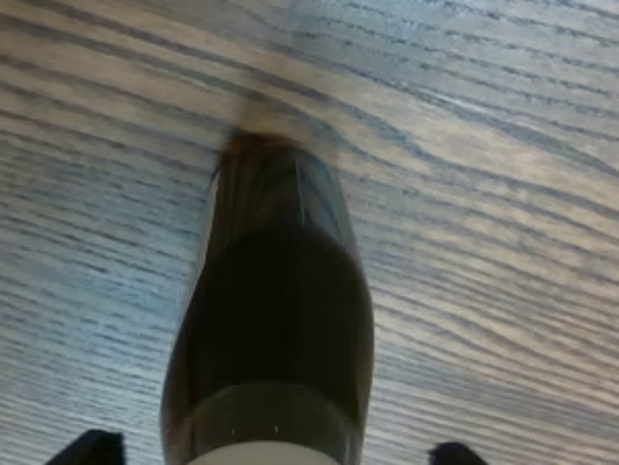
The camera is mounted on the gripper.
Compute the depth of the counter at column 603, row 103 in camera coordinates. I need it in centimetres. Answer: Around 16.0cm.
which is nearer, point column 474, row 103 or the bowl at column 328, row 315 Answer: No bowl in view, so I can't say.
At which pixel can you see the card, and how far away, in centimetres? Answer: I don't see any card in this image.
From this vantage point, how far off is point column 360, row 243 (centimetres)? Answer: It's about 17.3cm away.
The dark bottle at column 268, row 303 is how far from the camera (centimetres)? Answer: About 10.1cm.
